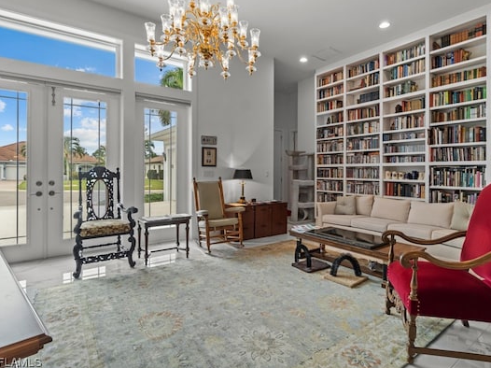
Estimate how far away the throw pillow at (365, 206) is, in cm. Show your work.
Edge pixels: (364, 195), (364, 215)
Physical size: about 36.2 cm
Size in pixels = 215 - 195 = 20 px
Focal length: about 300 px
Distance from the camera = focal length * physical size / size in pixels = 300 * 36.2 / 20 = 543.0 cm
